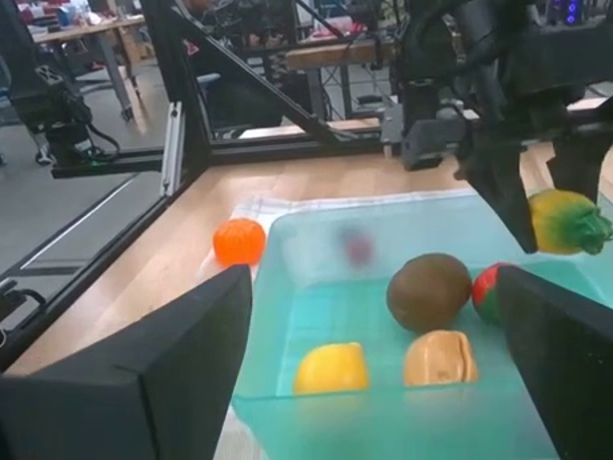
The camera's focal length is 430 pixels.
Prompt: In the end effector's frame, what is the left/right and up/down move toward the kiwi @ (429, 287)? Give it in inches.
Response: right by 2.0 in / down by 3.7 in

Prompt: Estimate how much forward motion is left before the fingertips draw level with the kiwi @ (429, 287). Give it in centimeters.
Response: 16.6 cm

